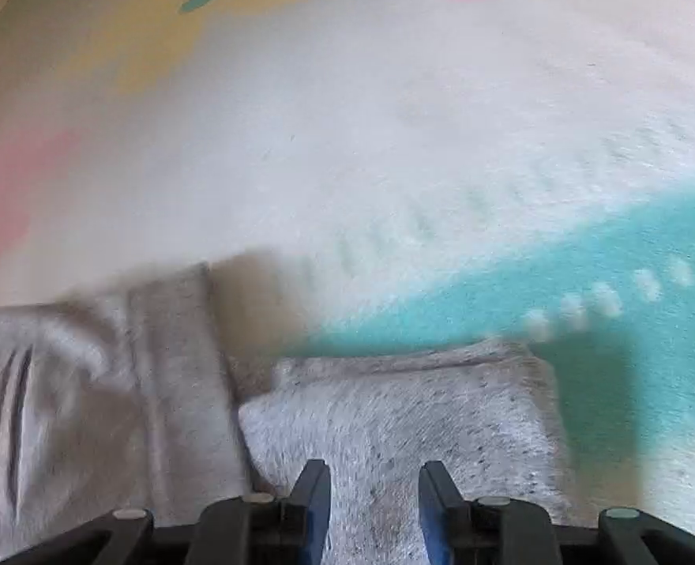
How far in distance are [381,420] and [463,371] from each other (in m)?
0.037

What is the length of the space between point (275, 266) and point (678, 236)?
0.632 ft

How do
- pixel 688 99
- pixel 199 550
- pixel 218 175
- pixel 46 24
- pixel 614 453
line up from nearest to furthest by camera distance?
pixel 199 550 → pixel 614 453 → pixel 688 99 → pixel 218 175 → pixel 46 24

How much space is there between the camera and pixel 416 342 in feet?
0.822

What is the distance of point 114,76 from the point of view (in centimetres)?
49.4

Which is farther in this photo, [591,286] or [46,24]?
[46,24]

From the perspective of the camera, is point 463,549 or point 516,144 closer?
point 463,549

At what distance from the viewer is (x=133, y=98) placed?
45.4cm

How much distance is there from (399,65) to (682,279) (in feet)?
0.701

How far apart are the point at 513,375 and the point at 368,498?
0.232 ft

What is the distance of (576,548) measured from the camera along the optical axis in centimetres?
8.0

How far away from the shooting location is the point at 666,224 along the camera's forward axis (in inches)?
9.12

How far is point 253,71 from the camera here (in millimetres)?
403

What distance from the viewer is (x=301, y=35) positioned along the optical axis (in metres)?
0.408

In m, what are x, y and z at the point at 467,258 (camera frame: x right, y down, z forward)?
(0.053, -0.011, 0.260)

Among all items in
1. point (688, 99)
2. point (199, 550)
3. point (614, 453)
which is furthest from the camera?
point (688, 99)

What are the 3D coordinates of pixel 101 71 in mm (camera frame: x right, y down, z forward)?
(-237, -208, 513)

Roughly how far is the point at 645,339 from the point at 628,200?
0.230 ft

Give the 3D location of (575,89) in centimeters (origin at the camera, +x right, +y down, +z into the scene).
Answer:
(12.0, -10.6, 29.0)

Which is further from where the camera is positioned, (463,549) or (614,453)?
(614,453)

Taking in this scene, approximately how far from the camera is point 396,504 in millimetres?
202

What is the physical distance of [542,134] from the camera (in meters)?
0.281

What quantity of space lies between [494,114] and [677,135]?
0.097 meters
